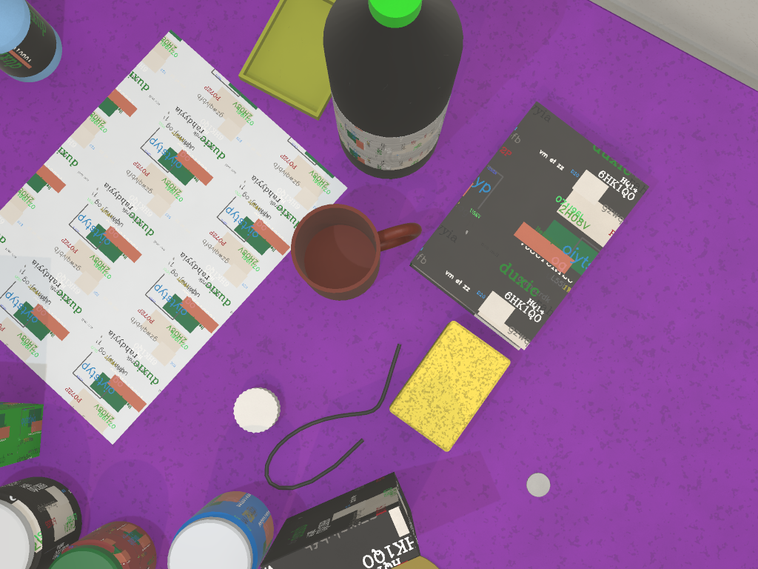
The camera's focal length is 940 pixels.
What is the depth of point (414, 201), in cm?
81.7
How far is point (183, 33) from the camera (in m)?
0.828
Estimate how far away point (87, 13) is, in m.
0.829
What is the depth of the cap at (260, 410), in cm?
77.7
